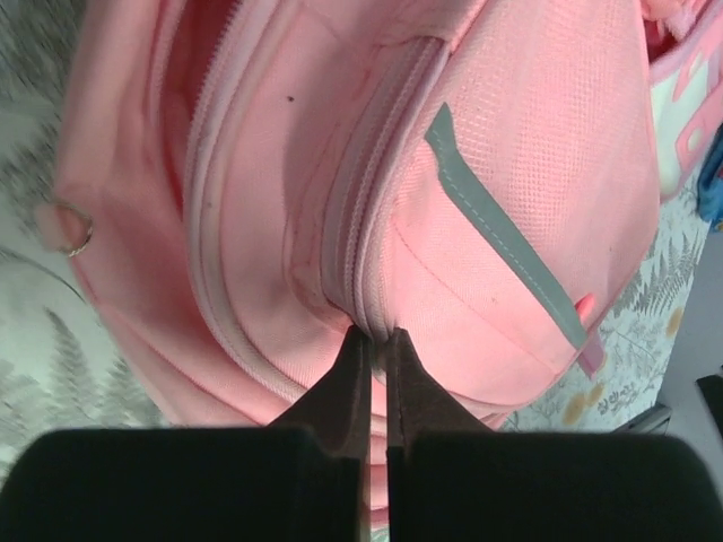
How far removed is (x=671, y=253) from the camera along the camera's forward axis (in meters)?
0.503

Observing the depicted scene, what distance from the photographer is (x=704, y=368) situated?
0.632m

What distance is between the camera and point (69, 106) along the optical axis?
0.149 metres

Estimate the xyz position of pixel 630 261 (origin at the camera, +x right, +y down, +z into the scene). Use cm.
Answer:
(14.9, -0.5, 25.9)

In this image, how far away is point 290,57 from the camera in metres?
0.128

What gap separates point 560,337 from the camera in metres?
0.229

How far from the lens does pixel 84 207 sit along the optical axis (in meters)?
0.156

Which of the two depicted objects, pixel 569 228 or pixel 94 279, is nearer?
pixel 94 279

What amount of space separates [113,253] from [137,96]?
0.165 feet

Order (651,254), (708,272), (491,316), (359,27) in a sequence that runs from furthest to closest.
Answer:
(708,272) > (651,254) > (491,316) > (359,27)

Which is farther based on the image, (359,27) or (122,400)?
(122,400)

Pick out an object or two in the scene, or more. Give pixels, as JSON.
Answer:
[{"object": "student bag", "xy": [496, 136]}]

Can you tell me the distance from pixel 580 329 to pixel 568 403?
0.827ft

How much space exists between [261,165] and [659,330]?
1.874ft

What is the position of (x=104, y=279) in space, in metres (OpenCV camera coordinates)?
(-0.084, 0.003, 0.164)

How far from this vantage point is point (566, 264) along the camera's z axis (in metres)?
0.213

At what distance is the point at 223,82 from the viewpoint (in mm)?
123

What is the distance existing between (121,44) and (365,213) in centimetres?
8.9
